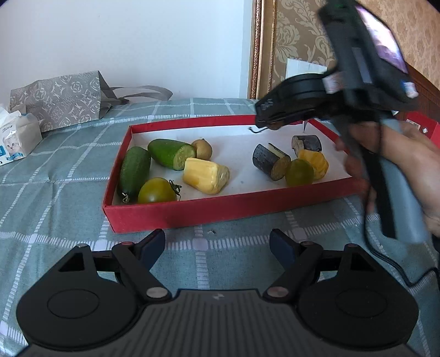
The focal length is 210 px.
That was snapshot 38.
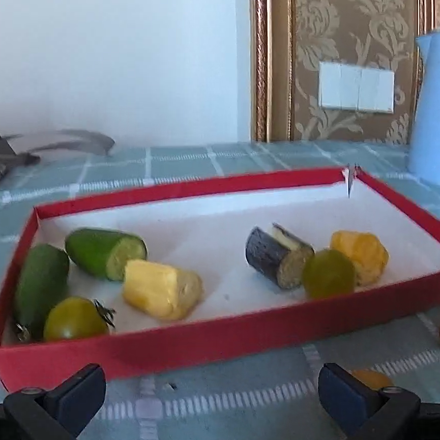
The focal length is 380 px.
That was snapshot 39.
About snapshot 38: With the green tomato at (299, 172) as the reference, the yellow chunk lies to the left in the picture.
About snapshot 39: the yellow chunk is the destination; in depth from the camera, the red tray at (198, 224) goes closer
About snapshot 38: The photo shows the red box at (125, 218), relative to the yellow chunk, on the left.
